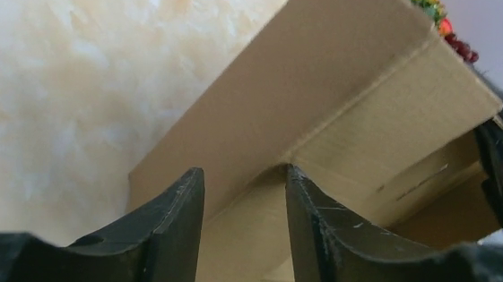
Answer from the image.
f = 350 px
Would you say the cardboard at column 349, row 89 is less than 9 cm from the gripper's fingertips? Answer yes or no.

Yes.

